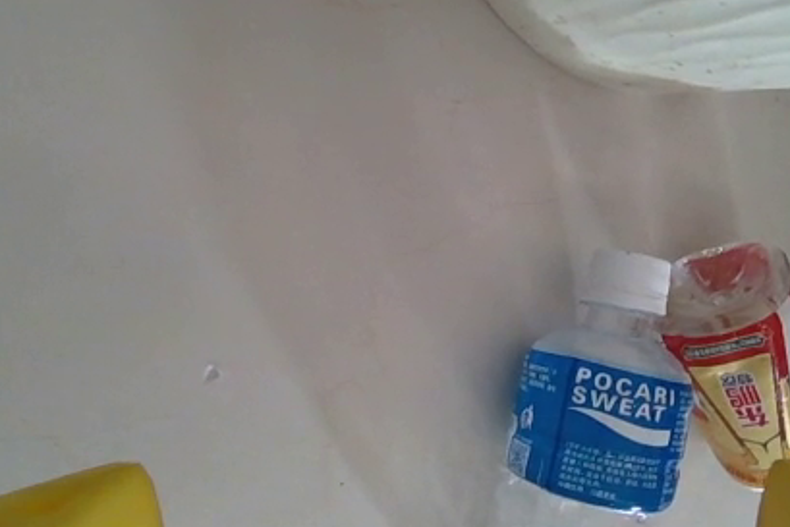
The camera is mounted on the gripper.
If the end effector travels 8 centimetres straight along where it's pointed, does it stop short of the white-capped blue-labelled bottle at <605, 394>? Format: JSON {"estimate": true}
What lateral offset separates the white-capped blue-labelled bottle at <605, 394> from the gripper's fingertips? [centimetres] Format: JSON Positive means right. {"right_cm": 5.2}
